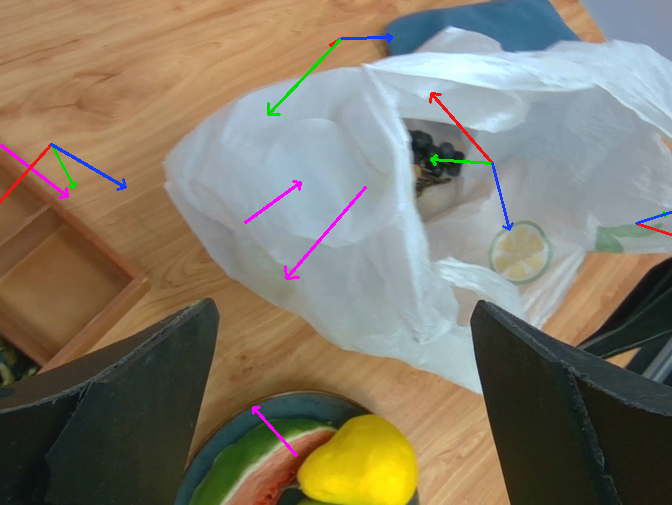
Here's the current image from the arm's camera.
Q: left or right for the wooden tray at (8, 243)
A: Left
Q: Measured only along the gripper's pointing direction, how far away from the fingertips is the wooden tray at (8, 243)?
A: About 0.133m
